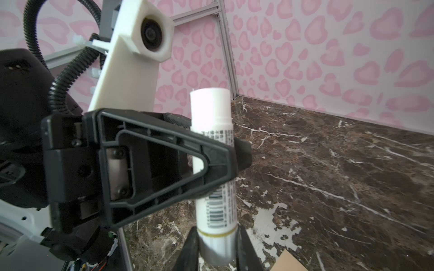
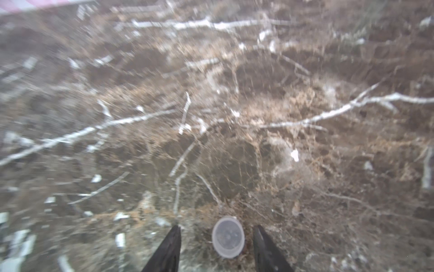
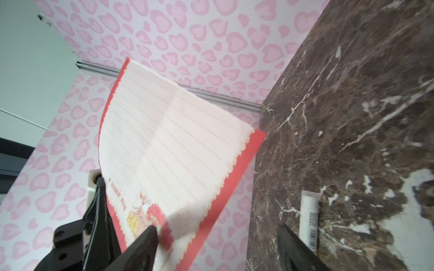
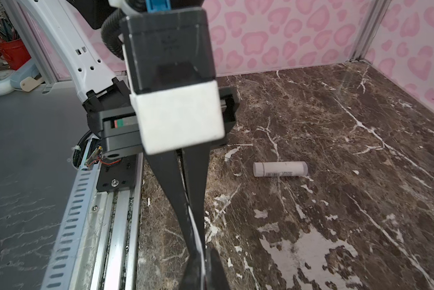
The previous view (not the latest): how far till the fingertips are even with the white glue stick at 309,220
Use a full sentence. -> For the fingertips to be even with the white glue stick at 309,220, the arm must advance 9.5 cm.
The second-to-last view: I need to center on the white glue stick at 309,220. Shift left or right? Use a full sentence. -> To center on the white glue stick at 309,220, the arm must translate right.
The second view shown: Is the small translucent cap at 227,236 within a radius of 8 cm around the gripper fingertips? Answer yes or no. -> Yes.
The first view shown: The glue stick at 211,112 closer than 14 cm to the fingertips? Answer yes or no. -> Yes.
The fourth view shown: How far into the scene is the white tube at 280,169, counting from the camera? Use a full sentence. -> The range from the camera to the white tube at 280,169 is 41.4 cm.
